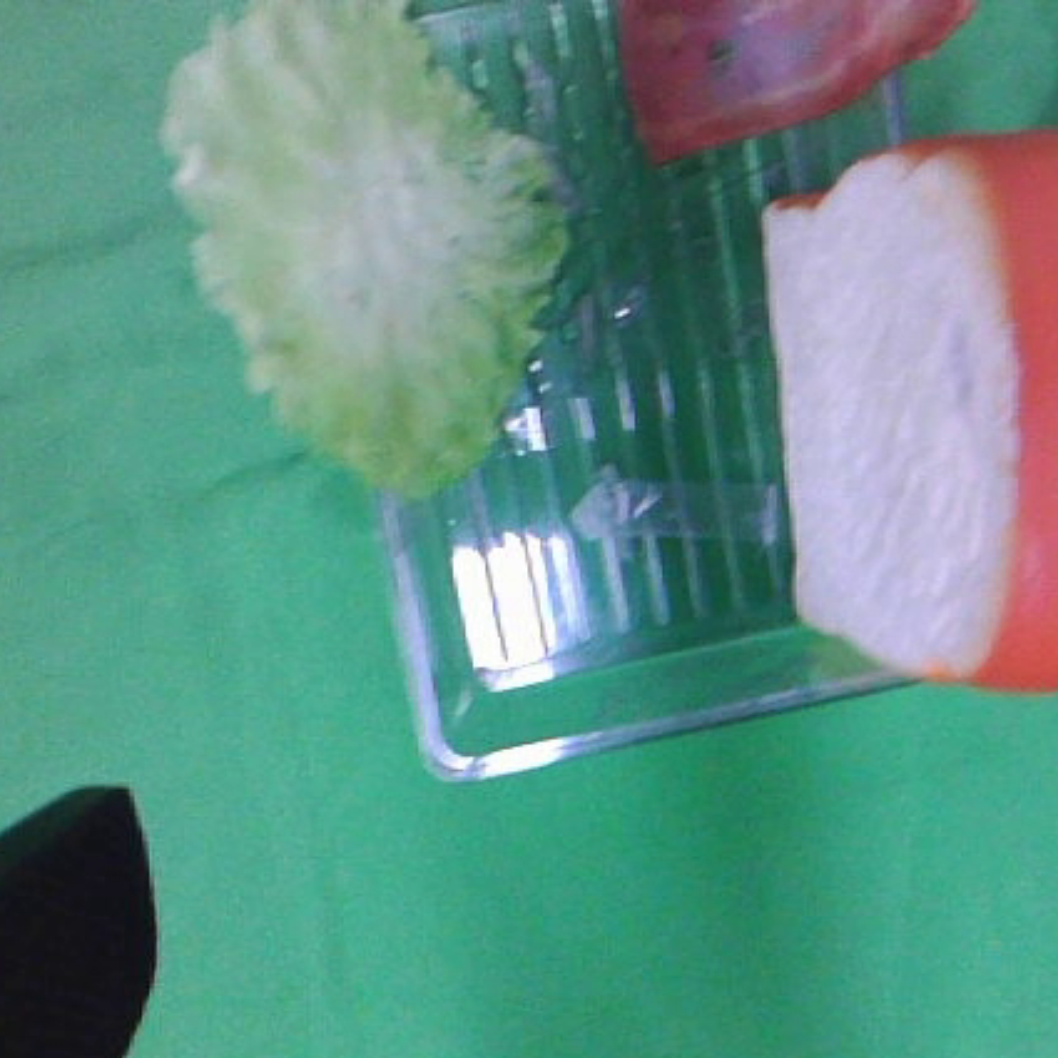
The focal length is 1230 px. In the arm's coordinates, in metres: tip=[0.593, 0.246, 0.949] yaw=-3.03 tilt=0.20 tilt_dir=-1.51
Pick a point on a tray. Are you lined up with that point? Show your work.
Tray: pixel (596, 591)
Spot straight below the gripper: (615, 529)
Error right in the image ~ -0.005 m
Error up in the image ~ -0.017 m
Image right, in the arm's axes = (cos(yaw), sin(yaw)) = (cos(-3.03), sin(-3.03)) = (-0.994, -0.111)
Image up, in the arm's axes = (-sin(yaw), cos(yaw)) = (0.111, -0.994)
Move = error right * image right + error up * image up = -0.005 * (-0.994, -0.111) + (-0.017) * (0.111, -0.994) = (0.003, 0.017) m
Target = tip + move = (0.593, 0.246) + (0.003, 0.017) = (0.596, 0.263) m
Length of the move = sqrt(0.003**2 + 0.017**2) = 0.017 m
Lined up (within 0.02 m)? 0.017 < 0.02, so yes
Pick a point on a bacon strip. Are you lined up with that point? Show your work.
Bacon strip: pixel (718, 68)
Spot straight below the gripper: (615, 529)
Error right in the image ~ 0.024 m
Error up in the image ~ 0.119 m
Image right, in the arm's axes = (cos(yaw), sin(yaw)) = (cos(-3.03), sin(-3.03)) = (-0.994, -0.111)
Image up, in the arm's axes = (-sin(yaw), cos(yaw)) = (0.111, -0.994)
Move = error right * image right + error up * image up = 0.024 * (-0.994, -0.111) + 0.119 * (0.111, -0.994) = (-0.011, -0.121) m
Target = tip + move = (0.593, 0.246) + (-0.011, -0.121) = (0.582, 0.125) m
Length of the move = sqrt((-0.011)**2 + (-0.121)**2) = 0.121 m
Lined up (within 0.02 m)? 0.121 >= 0.02, so no
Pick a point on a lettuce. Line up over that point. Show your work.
Lettuce: pixel (379, 247)
Spot straight below the gripper: (615, 529)
Error right in the image ~ -0.057 m
Error up in the image ~ 0.071 m
Image right, in the arm's axes = (cos(yaw), sin(yaw)) = (cos(-3.03), sin(-3.03)) = (-0.994, -0.111)
Image up, in the arm's axes = (-sin(yaw), cos(yaw)) = (0.111, -0.994)
Move = error right * image right + error up * image up = -0.057 * (-0.994, -0.111) + 0.071 * (0.111, -0.994) = (0.065, -0.064) m
Target = tip + move = (0.593, 0.246) + (0.065, -0.064) = (0.658, 0.182) m
Length of the move = sqrt(0.065**2 + (-0.064)**2) = 0.091 m
Lined up already (within 0.02 m)? 0.091 >= 0.02, so no
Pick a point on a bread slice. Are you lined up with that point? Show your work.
Bread slice: pixel (944, 287)
Spot straight below the gripper: (615, 529)
Error right in the image ~ 0.052 m
Error up in the image ~ 0.061 m
Image right, in the arm's axes = (cos(yaw), sin(yaw)) = (cos(-3.03), sin(-3.03)) = (-0.994, -0.111)
Image up, in the arm's axes = (-sin(yaw), cos(yaw)) = (0.111, -0.994)
Move = error right * image right + error up * image up = 0.052 * (-0.994, -0.111) + 0.061 * (0.111, -0.994) = (-0.045, -0.066) m
Target = tip + move = (0.593, 0.246) + (-0.045, -0.066) = (0.548, 0.180) m
Length of the move = sqrt((-0.045)**2 + (-0.066)**2) = 0.080 m
Lined up (within 0.02 m)? 0.080 >= 0.02, so no
